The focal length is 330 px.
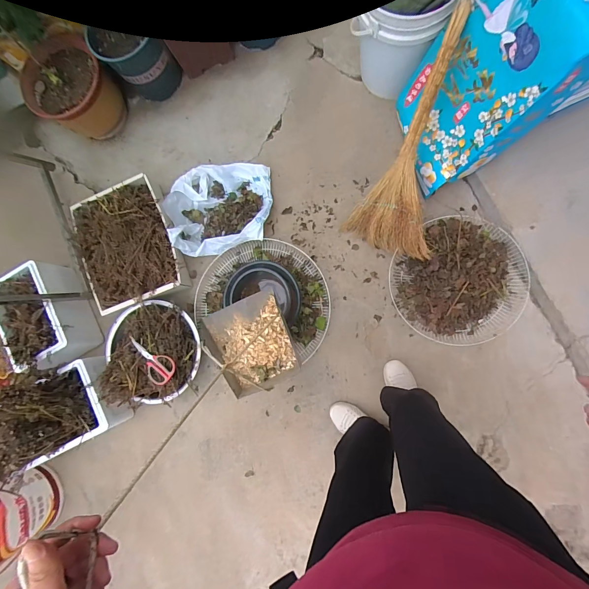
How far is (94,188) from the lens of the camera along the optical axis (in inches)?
52.81

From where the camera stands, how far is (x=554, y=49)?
0.708 m

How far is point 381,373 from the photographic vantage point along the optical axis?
114.0 centimetres

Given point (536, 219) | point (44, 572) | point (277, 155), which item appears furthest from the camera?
point (277, 155)

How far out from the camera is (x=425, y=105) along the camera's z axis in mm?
931

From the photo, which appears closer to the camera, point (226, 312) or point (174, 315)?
point (226, 312)

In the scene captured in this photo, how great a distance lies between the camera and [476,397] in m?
1.086

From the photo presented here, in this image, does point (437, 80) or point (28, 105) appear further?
point (28, 105)

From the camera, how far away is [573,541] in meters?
1.007

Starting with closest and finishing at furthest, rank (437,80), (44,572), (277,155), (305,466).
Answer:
(44,572)
(437,80)
(305,466)
(277,155)

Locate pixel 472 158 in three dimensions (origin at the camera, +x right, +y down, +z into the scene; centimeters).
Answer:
(51.6, -39.5, 96.7)

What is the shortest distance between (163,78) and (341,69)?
0.670 meters

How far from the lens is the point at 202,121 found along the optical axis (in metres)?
1.276

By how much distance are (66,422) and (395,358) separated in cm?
109.5

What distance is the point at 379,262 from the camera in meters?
1.168

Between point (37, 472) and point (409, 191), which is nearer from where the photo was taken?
point (409, 191)

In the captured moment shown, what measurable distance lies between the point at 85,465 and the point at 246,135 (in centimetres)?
138.5

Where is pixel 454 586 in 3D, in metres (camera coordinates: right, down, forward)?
(0.101, 0.185, 0.210)

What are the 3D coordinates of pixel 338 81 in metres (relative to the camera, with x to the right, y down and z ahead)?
(0.162, -0.793, 1.240)

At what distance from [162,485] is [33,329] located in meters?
0.694

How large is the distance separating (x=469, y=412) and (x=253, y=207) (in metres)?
1.026

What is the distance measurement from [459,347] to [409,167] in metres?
0.600

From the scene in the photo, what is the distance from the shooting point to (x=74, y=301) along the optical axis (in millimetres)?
1213
